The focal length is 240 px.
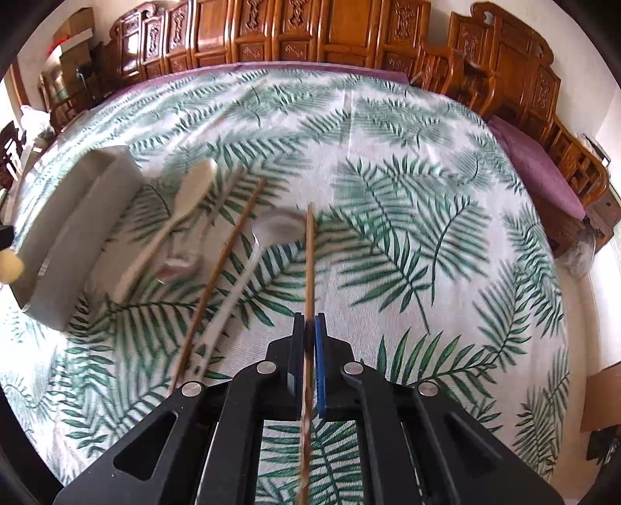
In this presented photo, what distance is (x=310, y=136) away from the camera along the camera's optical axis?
25.8cm

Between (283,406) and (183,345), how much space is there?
108 mm

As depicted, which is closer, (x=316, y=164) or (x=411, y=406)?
(x=411, y=406)

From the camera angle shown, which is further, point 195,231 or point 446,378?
point 195,231

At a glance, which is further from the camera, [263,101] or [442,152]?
[263,101]

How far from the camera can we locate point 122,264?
16.8cm

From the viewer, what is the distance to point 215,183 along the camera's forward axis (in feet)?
0.709

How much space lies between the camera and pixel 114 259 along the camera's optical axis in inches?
6.71

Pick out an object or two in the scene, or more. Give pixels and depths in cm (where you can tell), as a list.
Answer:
- metal spoon (280, 229): 18.7 cm
- bench (533, 165)
- brown chopstick (309, 264)

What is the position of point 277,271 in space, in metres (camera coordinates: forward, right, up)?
(0.171, -0.022, -0.006)

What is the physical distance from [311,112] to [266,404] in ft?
1.136

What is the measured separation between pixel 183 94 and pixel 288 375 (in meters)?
0.561

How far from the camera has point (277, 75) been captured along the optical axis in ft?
1.306

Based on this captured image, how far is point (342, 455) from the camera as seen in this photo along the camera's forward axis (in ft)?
0.359

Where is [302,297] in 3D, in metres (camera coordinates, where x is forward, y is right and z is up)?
(0.162, -0.004, -0.024)

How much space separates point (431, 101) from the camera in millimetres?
371

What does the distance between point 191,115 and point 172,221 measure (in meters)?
0.246

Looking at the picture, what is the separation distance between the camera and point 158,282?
16.2 centimetres
